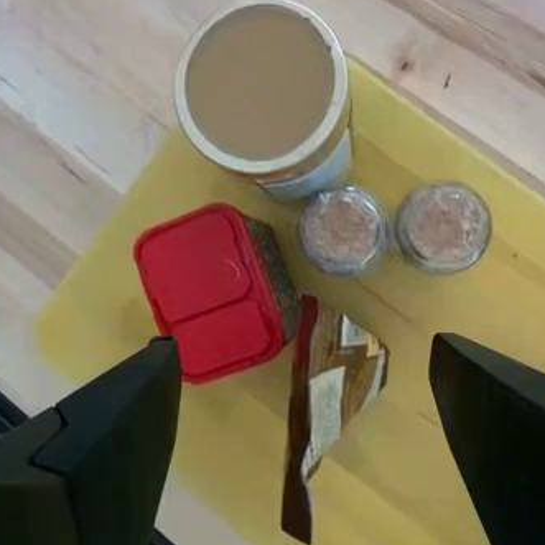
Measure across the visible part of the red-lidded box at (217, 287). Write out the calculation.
Physical size ≈ 6.5 cm
Edges: (190, 212), (248, 368)
Size in pixels = sqrt((248 - 190)^2 + (368 - 212)^2) = 166 px
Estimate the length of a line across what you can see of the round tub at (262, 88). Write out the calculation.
Physical size ≈ 5.8 cm
Edges: (175, 101), (350, 95)
Size in pixels = sqrt((350 - 175)^2 + (101 - 95)^2) = 175 px
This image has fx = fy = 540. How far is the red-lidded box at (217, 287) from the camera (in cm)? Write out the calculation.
Depth = focal length * physical size / size in pixels = 540 * 6.5 / 166 = 21.1 cm
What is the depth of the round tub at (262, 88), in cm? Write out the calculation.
Depth = focal length * physical size / size in pixels = 540 * 5.8 / 175 = 17.9 cm
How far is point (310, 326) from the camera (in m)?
0.165
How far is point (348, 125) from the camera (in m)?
0.191
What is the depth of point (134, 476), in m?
0.078
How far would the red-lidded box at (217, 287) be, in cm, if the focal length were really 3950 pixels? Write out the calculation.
Depth = focal length * physical size / size in pixels = 3950 * 6.5 / 166 = 154.7 cm
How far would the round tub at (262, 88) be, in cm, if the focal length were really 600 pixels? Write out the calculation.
Depth = focal length * physical size / size in pixels = 600 * 5.8 / 175 = 19.9 cm
